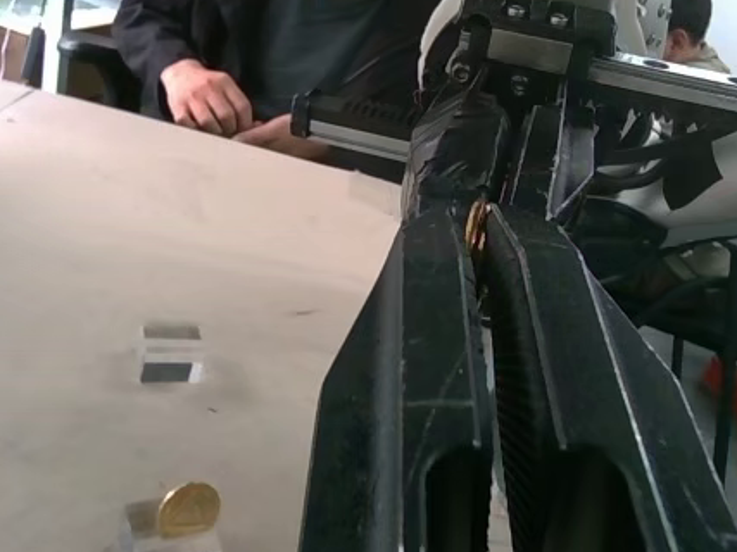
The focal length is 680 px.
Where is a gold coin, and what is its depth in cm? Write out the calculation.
Position in the image: (190, 508)
Endpoints: (159, 510), (220, 510)
Span in pixels = 220 - 159 = 61 px
Real span ≈ 2.1 cm
Depth = focal length × real span / span in pixels = 680 × 2.1 / 61 = 23.4 cm
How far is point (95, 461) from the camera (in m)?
0.270
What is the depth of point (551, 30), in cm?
15.6
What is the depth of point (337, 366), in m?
0.066
